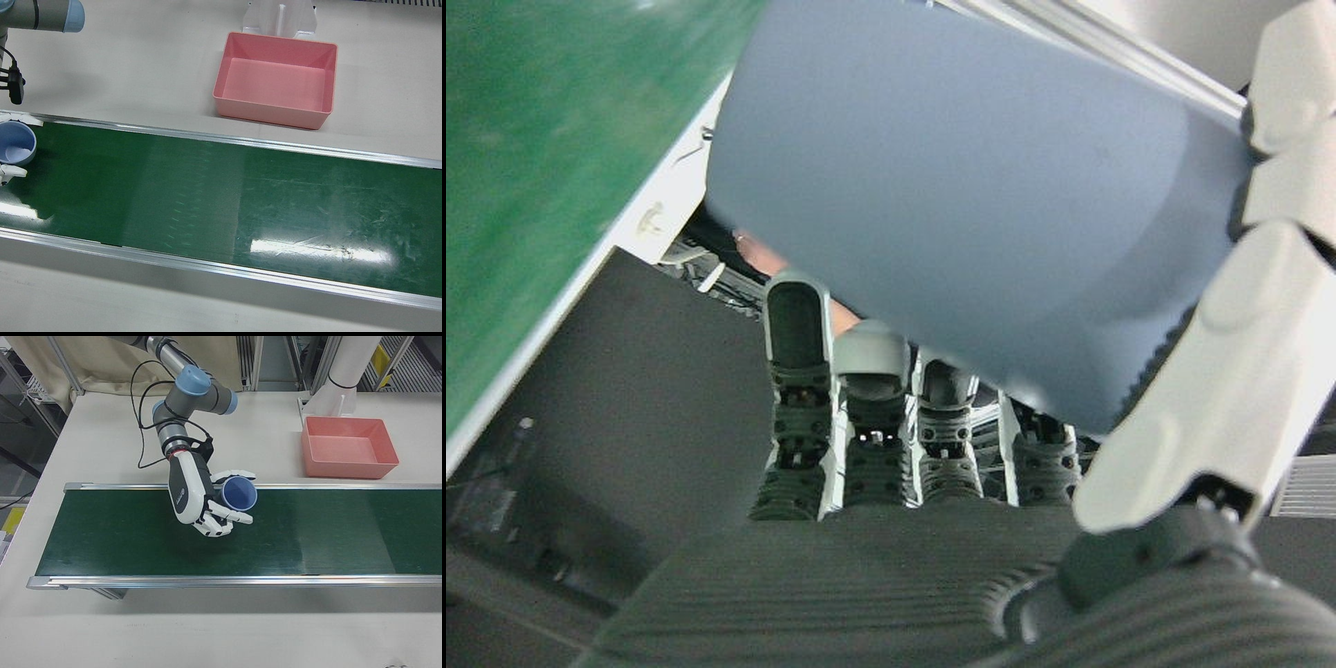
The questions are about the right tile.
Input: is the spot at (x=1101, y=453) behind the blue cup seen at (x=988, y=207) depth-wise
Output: No.
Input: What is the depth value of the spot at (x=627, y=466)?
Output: 0.552 metres.
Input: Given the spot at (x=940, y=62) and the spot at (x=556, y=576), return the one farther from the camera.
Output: The spot at (x=556, y=576).
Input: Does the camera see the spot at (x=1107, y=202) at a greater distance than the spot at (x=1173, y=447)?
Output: Yes.
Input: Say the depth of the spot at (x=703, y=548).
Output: 0.085 metres.
